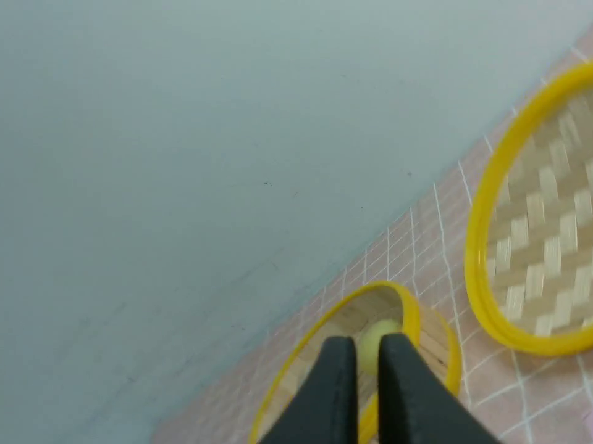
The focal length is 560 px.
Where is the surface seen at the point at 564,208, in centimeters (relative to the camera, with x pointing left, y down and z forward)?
(-22.5, -1.2, 45.7)

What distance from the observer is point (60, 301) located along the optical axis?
0.893m

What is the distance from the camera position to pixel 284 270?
874mm

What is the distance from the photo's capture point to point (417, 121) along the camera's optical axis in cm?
75.1

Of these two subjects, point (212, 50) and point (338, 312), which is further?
point (212, 50)

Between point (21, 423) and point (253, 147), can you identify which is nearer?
point (253, 147)

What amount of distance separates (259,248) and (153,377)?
32.4cm

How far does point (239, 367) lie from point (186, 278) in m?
0.184

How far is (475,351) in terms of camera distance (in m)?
0.472

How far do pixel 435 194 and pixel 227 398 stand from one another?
1.493 feet

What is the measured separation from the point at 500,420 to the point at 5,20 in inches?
27.15

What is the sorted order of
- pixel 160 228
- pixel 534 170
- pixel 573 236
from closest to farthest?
pixel 573 236, pixel 534 170, pixel 160 228

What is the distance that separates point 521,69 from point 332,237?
13.75 inches

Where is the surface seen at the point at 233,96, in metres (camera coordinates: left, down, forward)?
(0.080, -0.162, 0.737)

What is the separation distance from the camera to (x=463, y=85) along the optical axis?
0.723 m

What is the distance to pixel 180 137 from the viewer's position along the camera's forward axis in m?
0.764

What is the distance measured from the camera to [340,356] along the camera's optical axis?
102mm

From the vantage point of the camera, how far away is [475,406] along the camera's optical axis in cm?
42.7

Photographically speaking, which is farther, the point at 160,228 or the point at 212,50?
the point at 160,228

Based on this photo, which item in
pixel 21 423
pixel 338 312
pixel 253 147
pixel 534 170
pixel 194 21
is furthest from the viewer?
pixel 21 423

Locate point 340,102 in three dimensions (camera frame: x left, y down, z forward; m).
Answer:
(-0.058, -0.158, 0.740)

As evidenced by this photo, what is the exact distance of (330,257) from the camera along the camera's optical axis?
2.811ft

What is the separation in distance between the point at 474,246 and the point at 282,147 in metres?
0.335
